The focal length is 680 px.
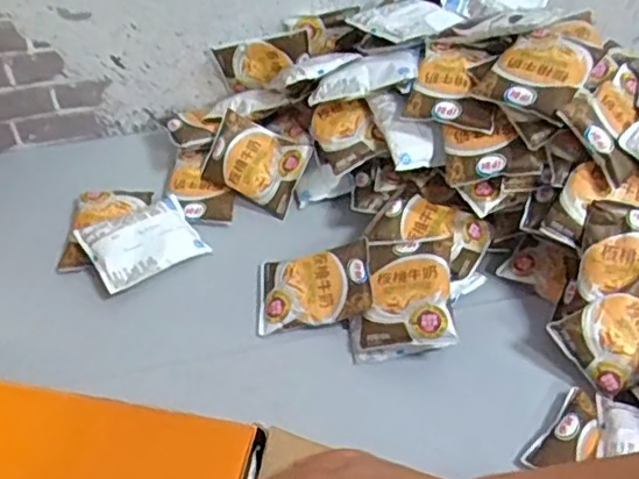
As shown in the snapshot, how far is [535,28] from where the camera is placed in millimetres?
723

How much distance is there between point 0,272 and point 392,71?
50.8 centimetres

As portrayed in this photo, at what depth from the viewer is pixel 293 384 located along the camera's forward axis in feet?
2.28

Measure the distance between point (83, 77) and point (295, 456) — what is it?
59.4 cm

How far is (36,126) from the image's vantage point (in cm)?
92.4

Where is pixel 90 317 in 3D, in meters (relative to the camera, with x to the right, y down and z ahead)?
(-0.251, 0.086, 0.742)

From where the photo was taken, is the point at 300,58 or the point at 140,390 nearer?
the point at 140,390

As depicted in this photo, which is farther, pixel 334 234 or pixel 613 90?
pixel 334 234

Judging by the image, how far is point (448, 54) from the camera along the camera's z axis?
0.76 meters

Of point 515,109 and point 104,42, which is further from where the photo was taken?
point 104,42

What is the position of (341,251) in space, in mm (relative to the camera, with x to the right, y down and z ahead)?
(25, 14, 762)

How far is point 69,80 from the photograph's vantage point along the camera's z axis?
0.89m

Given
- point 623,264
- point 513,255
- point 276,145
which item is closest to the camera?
point 623,264

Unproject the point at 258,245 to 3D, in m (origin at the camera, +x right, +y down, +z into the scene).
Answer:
(-0.074, 0.008, 0.831)

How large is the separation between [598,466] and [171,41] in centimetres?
70.9

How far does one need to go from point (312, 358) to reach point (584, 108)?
0.37m

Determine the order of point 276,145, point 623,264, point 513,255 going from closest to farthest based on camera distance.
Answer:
point 623,264, point 513,255, point 276,145

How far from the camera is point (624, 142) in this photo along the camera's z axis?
668mm

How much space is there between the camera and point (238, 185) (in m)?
0.84

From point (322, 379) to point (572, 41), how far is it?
1.456ft

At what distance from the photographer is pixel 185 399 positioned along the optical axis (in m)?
0.69

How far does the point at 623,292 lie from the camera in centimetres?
66.5

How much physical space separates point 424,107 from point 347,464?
40.9cm
